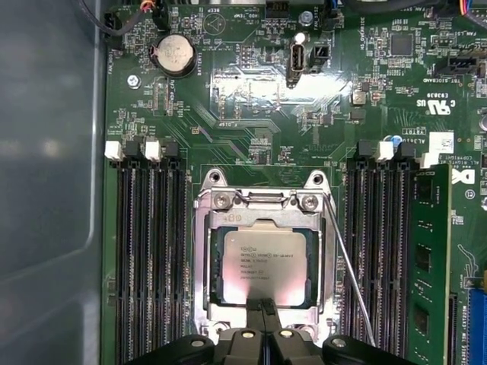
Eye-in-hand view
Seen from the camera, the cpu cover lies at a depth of 6 in.
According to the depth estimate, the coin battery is 6 in from the camera.
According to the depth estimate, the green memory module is 6 in from the camera.
